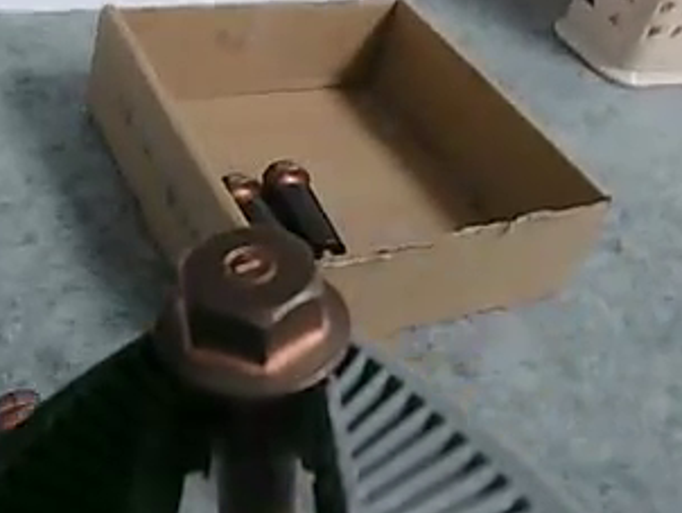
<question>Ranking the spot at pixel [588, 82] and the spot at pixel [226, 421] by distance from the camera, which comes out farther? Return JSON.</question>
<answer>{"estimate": "spot at pixel [588, 82]"}</answer>
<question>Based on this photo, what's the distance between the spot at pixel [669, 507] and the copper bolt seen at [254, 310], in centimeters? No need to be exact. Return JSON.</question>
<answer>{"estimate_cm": 29}</answer>
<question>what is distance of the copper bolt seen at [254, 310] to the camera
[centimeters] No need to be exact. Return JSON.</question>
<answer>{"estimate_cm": 11}</answer>
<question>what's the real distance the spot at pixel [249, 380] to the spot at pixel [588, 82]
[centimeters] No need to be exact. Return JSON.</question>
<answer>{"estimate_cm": 54}</answer>
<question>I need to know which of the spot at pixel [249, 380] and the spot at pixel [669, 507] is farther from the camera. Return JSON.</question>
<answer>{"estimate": "spot at pixel [669, 507]"}</answer>
